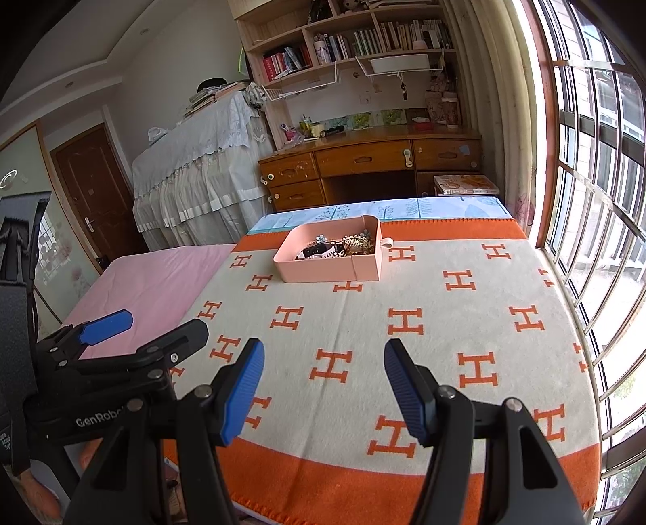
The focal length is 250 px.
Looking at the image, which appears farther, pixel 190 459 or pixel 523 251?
pixel 523 251

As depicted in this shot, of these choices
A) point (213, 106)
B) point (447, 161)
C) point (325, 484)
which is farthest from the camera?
point (213, 106)

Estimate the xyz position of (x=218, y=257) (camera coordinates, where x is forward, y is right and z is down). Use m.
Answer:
(0.858, -0.393, -0.074)

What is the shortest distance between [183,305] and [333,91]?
1.530 metres

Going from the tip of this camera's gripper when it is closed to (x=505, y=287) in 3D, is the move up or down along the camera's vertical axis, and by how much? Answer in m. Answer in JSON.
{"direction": "up", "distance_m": 0.022}

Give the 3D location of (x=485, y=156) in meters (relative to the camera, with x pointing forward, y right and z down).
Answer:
(0.851, 0.739, -0.553)

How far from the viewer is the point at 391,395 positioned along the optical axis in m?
0.233

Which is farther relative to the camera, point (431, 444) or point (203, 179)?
point (203, 179)

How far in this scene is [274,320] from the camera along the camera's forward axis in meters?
0.366

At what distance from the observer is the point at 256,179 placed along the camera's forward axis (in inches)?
54.39

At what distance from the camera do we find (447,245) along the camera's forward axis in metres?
0.393

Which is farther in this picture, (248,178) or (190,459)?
(248,178)

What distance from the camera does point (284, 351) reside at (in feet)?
1.038

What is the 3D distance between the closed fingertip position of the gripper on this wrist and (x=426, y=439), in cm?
7.7

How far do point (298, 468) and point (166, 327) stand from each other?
62.6 centimetres

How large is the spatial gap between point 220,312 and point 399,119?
5.101 ft

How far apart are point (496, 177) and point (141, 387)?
1177 mm

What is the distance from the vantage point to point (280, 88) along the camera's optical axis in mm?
1267

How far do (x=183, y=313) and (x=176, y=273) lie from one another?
301 millimetres

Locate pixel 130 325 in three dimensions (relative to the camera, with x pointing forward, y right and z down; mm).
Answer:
(172, -178, 44)

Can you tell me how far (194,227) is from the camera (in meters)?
1.558

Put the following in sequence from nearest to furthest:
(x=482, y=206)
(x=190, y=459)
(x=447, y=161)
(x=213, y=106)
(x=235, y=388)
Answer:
(x=190, y=459) → (x=235, y=388) → (x=482, y=206) → (x=447, y=161) → (x=213, y=106)

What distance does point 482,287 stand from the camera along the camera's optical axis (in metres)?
0.301

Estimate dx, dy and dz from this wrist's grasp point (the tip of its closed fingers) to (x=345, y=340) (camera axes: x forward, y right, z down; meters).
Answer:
(0.176, 0.027, 0.042)

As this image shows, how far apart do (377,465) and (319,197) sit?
1.290 m

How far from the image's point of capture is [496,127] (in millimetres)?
659

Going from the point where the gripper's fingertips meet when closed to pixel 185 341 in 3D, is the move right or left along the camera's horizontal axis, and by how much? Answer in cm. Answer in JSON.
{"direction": "left", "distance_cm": 7.9}
